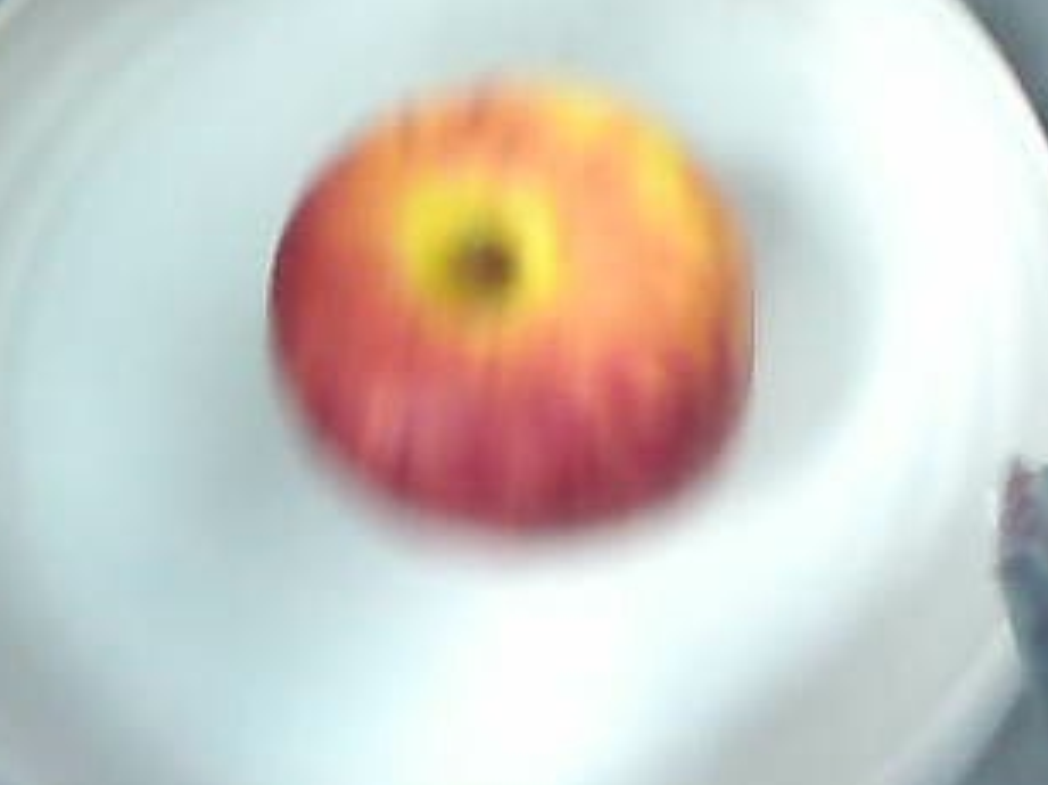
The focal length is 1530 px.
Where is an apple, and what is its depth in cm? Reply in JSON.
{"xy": [510, 278], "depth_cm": 19.8}
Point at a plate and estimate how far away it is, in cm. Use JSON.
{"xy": [254, 718], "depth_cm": 8.7}
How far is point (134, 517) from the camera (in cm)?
26.4
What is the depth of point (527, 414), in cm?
19.4
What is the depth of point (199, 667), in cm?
25.2
